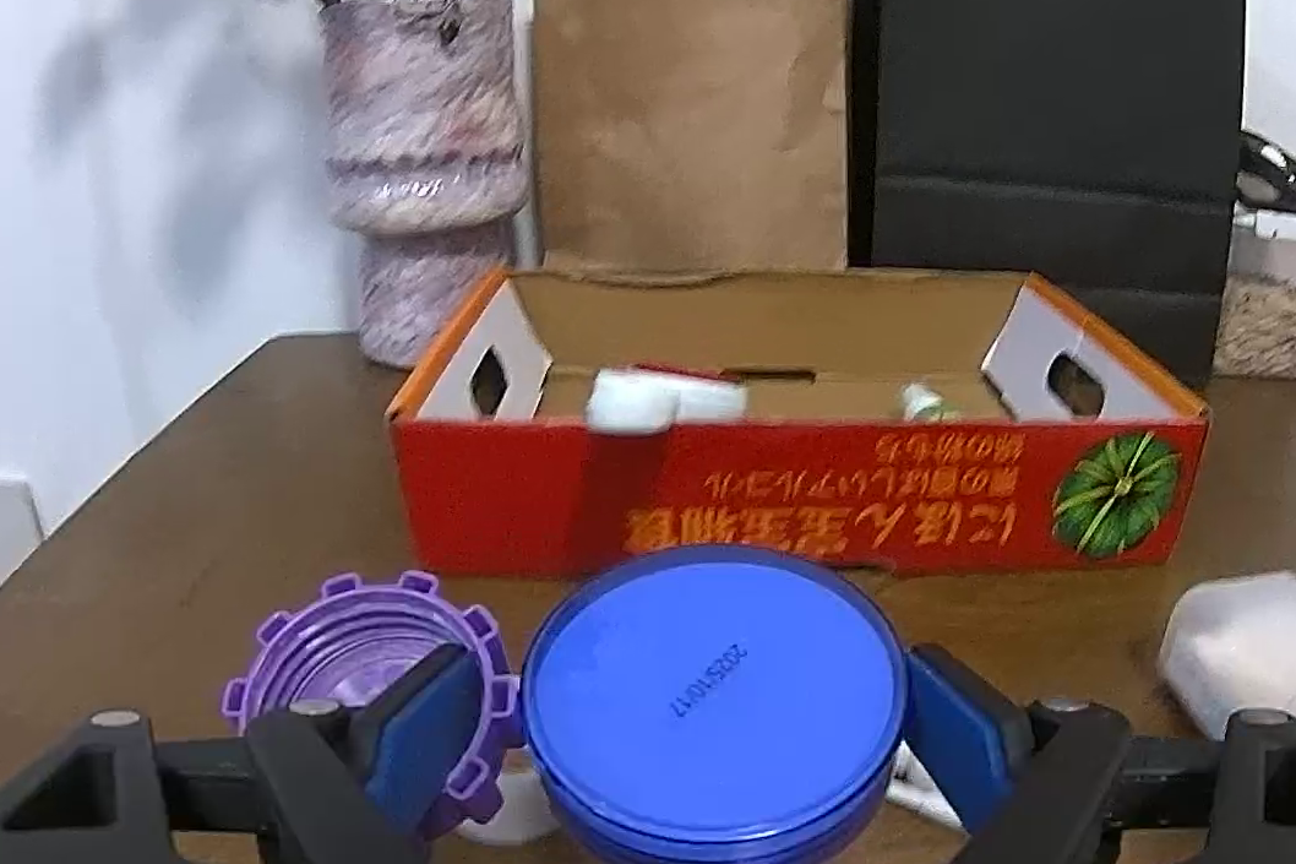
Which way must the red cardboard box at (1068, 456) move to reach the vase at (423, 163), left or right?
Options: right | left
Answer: left
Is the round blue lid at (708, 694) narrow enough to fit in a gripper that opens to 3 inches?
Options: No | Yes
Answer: Yes
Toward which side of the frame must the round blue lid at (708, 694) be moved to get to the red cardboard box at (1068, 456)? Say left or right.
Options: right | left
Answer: right
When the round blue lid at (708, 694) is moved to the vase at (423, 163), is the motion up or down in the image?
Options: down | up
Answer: up
